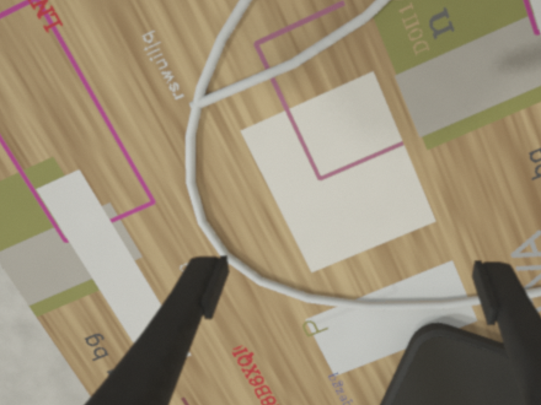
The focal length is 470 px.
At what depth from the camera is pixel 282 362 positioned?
0.196 meters

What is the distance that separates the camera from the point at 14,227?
7.68 inches

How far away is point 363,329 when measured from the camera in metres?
0.187

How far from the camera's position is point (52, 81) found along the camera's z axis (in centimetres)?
17.6

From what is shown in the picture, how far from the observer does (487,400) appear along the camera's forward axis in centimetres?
17.9

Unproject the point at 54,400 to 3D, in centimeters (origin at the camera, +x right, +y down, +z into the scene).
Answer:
(-47.4, 44.8, 120.0)

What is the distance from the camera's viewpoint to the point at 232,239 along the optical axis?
0.183 m

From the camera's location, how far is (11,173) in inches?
7.42

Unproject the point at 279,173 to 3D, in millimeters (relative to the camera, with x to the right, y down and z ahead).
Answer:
(4, -11, 173)

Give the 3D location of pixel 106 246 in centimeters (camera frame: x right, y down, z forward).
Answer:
(-5.9, 1.6, 19.2)

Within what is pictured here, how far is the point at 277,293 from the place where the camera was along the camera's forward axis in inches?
7.38

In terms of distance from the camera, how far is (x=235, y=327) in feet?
0.638
